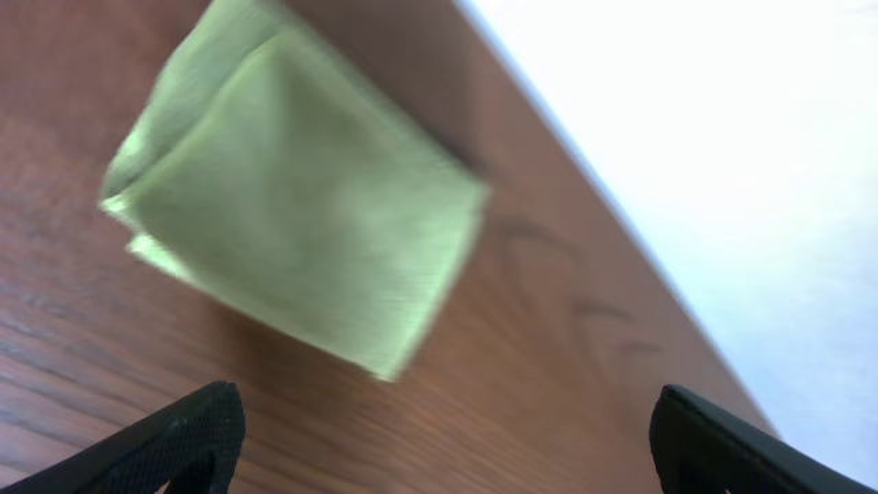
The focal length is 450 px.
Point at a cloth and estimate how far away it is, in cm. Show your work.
Location: (294, 201)
Opposite edges: (151, 99), (458, 268)
Span in the image = sqrt((458 - 151)^2 + (268 - 99)^2) = 350 px
Actual span ≈ 16.4 cm
Depth = focal length * actual span / span in the image = 450 * 16.4 / 350 = 21.1 cm
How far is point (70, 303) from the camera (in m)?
0.170
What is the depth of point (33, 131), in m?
0.161
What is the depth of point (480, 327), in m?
0.308
